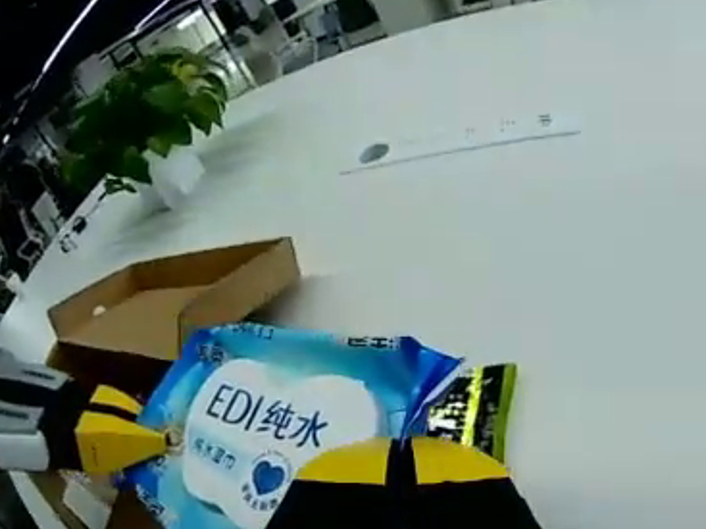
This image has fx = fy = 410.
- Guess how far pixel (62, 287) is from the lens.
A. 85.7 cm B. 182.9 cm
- A. 85.7 cm
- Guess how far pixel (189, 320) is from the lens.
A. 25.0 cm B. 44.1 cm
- A. 25.0 cm
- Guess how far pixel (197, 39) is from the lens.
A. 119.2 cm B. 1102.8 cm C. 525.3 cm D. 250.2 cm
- C. 525.3 cm
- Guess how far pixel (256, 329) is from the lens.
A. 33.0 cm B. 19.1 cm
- B. 19.1 cm
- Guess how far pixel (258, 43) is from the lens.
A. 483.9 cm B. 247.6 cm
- A. 483.9 cm
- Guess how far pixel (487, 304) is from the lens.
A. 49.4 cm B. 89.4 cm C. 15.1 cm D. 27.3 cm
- D. 27.3 cm
